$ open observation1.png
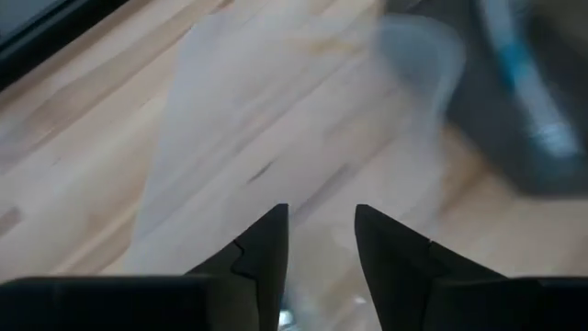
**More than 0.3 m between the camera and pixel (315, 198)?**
no

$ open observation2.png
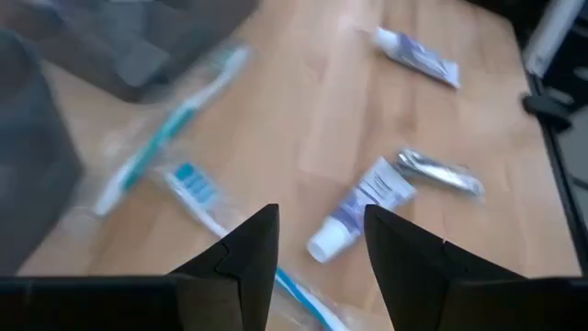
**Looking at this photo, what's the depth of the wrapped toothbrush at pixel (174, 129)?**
0.20 m

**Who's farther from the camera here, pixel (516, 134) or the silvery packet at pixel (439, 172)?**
pixel (516, 134)

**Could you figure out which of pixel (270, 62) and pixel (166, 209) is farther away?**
pixel (270, 62)

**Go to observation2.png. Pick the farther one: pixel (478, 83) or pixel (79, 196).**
pixel (478, 83)

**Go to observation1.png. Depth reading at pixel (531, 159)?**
0.20 m

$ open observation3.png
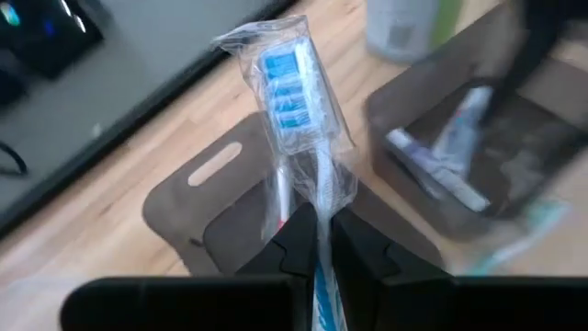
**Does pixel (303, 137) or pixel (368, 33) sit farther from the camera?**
pixel (368, 33)

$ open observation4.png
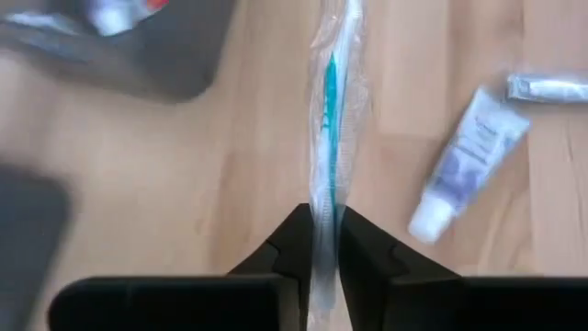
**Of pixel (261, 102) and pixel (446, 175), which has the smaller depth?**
pixel (446, 175)

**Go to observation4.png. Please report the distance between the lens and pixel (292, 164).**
0.17 m

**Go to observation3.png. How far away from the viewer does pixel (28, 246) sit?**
0.33 m

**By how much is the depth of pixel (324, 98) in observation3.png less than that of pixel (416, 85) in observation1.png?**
0.11 m

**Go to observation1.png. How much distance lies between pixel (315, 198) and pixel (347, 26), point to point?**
0.15 m

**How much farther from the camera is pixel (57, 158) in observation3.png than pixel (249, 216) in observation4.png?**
1.36 m

